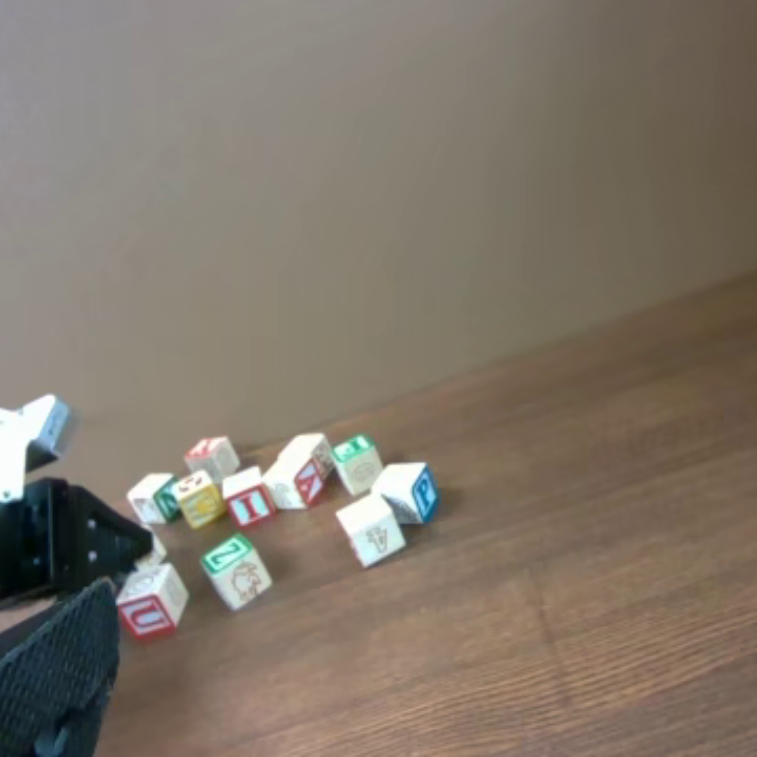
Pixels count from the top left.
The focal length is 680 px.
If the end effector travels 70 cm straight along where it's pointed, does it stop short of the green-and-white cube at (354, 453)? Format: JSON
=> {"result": false}
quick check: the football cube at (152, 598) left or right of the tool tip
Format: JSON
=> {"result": "left"}
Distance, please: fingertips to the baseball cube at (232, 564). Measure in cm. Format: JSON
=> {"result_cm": 37}
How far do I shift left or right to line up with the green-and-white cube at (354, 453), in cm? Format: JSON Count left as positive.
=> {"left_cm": 7}
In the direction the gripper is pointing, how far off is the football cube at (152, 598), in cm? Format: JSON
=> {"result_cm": 25}
